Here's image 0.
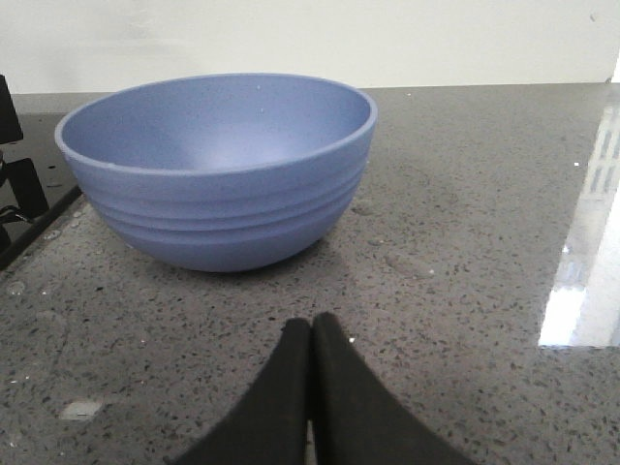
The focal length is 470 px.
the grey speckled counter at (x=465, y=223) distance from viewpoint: 27.5 centimetres
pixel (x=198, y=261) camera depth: 20.4 centimetres
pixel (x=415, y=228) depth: 27.0 centimetres
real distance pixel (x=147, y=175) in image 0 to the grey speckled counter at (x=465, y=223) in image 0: 18.2 centimetres
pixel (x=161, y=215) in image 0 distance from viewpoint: 18.0 centimetres
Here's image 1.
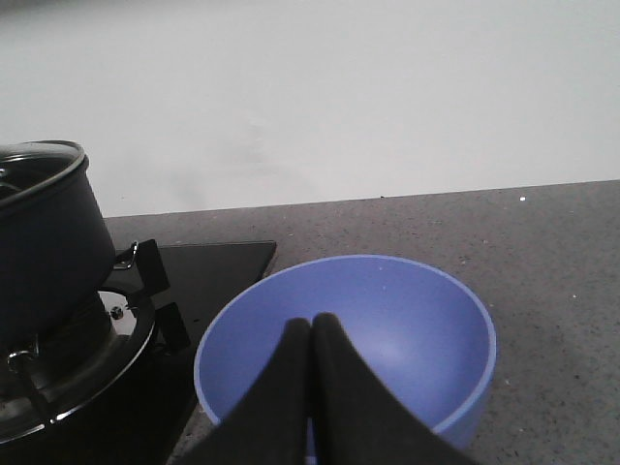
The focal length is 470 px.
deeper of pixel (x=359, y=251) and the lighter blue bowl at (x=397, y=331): Pixel (x=359, y=251)
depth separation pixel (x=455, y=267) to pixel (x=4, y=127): 22.0 centimetres
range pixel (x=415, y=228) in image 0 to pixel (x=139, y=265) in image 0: 15.1 centimetres
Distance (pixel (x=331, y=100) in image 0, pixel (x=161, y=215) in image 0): 12.5 centimetres
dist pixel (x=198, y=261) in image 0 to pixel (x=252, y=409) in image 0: 13.5 centimetres
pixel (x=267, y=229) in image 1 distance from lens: 52.4 centimetres
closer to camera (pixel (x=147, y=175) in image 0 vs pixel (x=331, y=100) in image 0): Pixel (x=147, y=175) in image 0
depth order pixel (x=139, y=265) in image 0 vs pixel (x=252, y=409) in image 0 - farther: Pixel (x=139, y=265) in image 0
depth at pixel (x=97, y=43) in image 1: 55.3 centimetres
